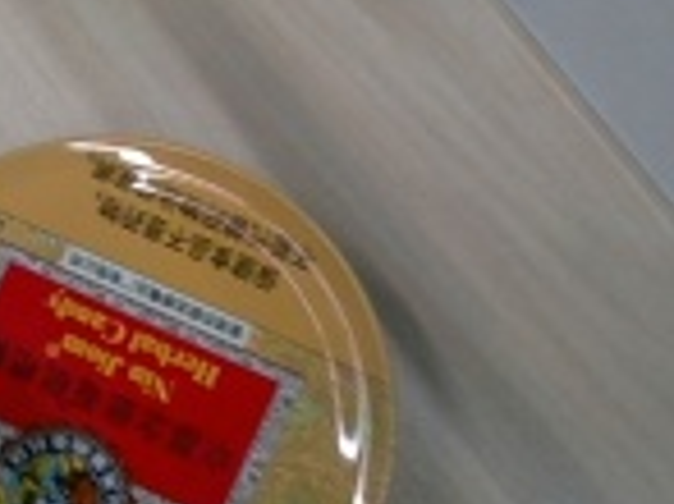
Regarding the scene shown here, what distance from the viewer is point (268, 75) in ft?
0.50

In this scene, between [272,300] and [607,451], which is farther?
[607,451]

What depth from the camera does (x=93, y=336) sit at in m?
0.12

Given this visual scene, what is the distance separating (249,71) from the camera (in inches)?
6.04

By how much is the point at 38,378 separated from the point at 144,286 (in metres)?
0.02

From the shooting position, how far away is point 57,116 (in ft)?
0.48

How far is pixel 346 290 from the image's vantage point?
0.401 feet

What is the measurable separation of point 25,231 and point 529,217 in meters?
0.07

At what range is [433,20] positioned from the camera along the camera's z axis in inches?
6.27

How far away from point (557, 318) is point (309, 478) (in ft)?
0.17

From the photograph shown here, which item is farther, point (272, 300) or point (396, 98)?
point (396, 98)

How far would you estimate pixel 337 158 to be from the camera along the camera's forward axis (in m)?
0.15

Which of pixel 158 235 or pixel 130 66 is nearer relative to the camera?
pixel 158 235

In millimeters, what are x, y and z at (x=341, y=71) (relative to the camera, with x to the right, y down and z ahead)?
(0, -28, 155)

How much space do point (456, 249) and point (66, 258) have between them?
0.193 feet

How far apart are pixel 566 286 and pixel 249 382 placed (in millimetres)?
55

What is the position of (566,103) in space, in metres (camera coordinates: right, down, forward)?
(0.034, -0.022, 0.158)

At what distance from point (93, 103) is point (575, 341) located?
79 mm

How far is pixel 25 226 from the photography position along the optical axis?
119 millimetres

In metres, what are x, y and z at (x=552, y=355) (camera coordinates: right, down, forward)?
(0.030, 0.015, 0.148)

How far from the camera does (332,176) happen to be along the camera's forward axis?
151 mm
